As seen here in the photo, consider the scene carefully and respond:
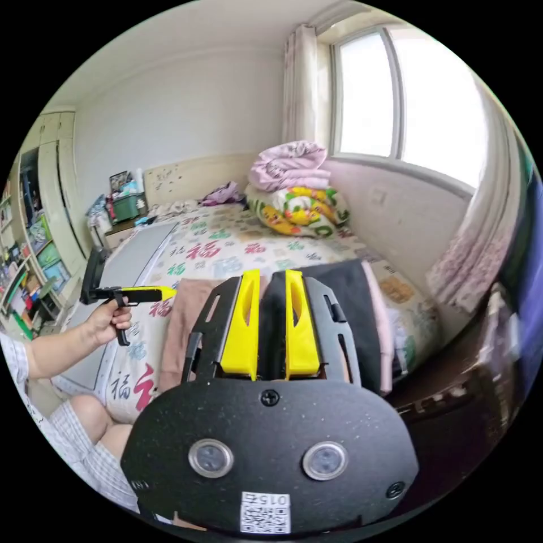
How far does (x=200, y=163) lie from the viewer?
73.64 inches

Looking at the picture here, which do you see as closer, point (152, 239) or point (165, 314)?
point (165, 314)

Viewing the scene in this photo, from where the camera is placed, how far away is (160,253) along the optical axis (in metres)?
1.016

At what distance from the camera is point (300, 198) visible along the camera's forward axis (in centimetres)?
104.6

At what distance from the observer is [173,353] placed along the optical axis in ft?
1.472

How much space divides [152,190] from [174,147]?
72.8cm

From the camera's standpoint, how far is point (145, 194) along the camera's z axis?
5.914 ft

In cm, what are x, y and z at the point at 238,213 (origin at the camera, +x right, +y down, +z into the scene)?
(-38.6, -69.7, 166.2)

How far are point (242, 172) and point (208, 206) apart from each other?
764 mm

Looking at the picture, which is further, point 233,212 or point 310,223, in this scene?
point 233,212

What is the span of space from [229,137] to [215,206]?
1.143 metres

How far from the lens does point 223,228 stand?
1327 millimetres

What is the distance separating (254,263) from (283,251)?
9.10 inches

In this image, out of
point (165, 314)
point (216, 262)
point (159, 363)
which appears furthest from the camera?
point (216, 262)

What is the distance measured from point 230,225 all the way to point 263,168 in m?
0.609

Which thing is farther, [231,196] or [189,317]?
[231,196]

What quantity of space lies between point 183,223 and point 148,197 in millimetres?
1233

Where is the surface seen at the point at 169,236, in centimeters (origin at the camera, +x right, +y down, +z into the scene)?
(-94.4, -37.0, 124.9)

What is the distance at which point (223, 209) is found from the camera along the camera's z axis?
178.6cm

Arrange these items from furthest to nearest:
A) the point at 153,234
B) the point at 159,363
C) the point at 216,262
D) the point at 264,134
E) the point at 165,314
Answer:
the point at 264,134 → the point at 153,234 → the point at 216,262 → the point at 165,314 → the point at 159,363

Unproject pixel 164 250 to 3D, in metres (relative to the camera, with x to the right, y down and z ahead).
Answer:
(-0.825, -0.198, 1.038)

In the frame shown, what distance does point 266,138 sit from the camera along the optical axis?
1901 millimetres

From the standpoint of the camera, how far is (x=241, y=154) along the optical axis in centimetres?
196.1
